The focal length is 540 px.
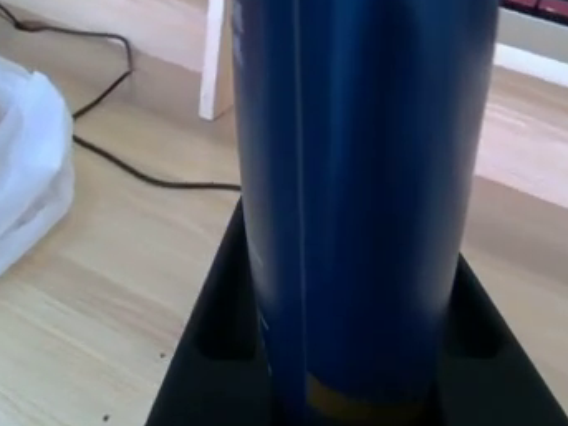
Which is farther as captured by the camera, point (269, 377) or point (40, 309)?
point (40, 309)

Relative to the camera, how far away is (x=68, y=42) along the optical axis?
73.4 centimetres

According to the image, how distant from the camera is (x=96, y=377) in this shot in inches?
13.28

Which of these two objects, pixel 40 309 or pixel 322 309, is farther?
pixel 40 309

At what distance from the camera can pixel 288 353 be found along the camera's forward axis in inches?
2.68

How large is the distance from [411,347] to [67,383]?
1.039 ft

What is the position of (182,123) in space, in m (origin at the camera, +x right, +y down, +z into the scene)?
(-0.112, -0.099, 0.606)

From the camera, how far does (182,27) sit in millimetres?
695

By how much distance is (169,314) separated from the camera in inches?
15.08

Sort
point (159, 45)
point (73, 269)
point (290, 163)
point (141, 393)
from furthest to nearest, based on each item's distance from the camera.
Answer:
point (159, 45) → point (73, 269) → point (141, 393) → point (290, 163)

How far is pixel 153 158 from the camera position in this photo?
1.779 feet

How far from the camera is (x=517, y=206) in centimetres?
56.8

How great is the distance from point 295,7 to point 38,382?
34.1 centimetres

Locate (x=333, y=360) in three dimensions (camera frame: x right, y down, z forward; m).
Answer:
(0.006, 0.018, 0.065)

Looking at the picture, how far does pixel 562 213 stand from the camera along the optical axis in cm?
57.1

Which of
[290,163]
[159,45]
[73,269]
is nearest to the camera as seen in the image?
[290,163]

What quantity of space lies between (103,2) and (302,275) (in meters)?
0.769

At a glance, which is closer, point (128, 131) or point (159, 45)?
point (128, 131)

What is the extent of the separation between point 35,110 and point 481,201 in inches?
17.33

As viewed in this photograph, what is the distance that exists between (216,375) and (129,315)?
32.3 cm

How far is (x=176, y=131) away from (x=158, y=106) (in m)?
0.059

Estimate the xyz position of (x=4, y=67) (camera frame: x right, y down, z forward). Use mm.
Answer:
(-256, -133, 499)

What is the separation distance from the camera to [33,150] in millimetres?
432
